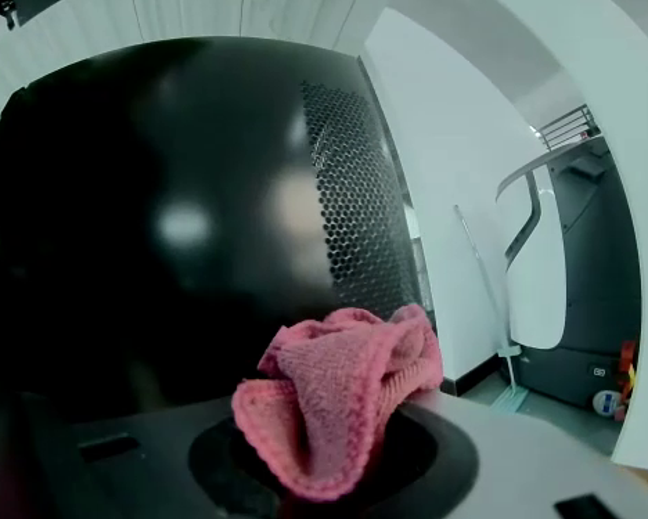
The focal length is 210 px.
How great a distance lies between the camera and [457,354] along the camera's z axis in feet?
2.92

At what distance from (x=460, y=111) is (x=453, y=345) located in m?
1.75

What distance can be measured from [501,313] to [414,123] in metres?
1.21

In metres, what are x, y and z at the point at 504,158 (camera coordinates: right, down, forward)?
(1.472, -0.873, 1.316)

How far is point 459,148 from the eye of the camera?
1179 mm

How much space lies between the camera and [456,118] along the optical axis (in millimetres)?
1265

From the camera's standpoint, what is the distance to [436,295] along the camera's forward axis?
37.91 inches

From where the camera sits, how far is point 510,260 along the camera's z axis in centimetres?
82.9

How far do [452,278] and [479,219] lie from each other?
0.45 meters

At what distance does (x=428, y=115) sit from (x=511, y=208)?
0.83 metres

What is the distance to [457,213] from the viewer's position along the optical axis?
3.426ft

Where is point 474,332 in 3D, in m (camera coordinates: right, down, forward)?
(0.805, 0.383, 0.925)

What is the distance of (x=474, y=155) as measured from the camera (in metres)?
1.22

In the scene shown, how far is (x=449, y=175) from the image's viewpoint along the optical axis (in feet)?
3.58
